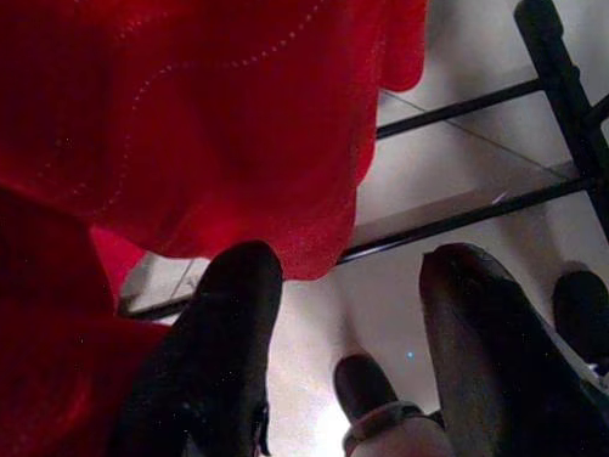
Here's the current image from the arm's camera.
Q: For the spot at [456, 108] and the spot at [478, 263], whose distance to the camera is larger?
A: The spot at [456, 108].
Q: Compute the depth of the spot at [604, 125] in camera coordinates. Give it in centimetres.
A: About 64 centimetres.
Q: Please report the distance between the lens and the spot at [287, 387]. Give it in centimetres.
A: About 62 centimetres.
Q: What depth would a depth sensor at the camera report for the spot at [477, 112] in centimetres?
A: About 66 centimetres.
Q: Can you tell if the spot at [451, 61] is more than 32 centimetres away from the camera? (Y/N)
A: Y.
Q: Range to the spot at [537, 231] in centimetres?
A: About 63 centimetres.
